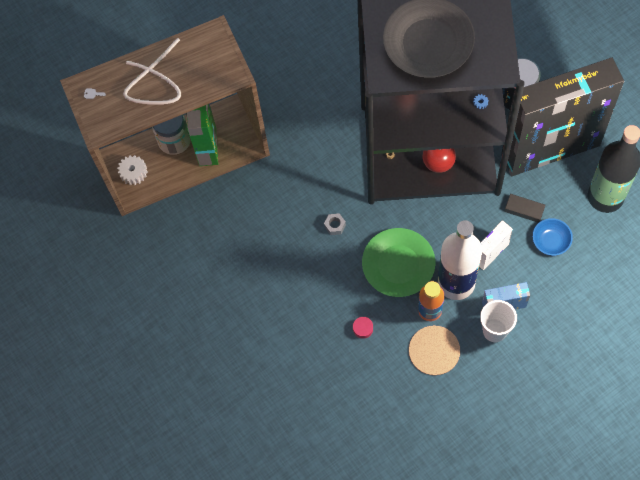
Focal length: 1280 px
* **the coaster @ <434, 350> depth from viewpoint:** 2.55 meters
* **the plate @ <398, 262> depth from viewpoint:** 2.62 meters
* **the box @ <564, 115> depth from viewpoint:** 2.47 meters
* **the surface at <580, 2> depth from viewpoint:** 2.82 meters
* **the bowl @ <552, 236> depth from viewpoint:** 2.62 meters
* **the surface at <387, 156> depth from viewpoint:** 2.68 meters
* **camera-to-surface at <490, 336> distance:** 2.51 meters
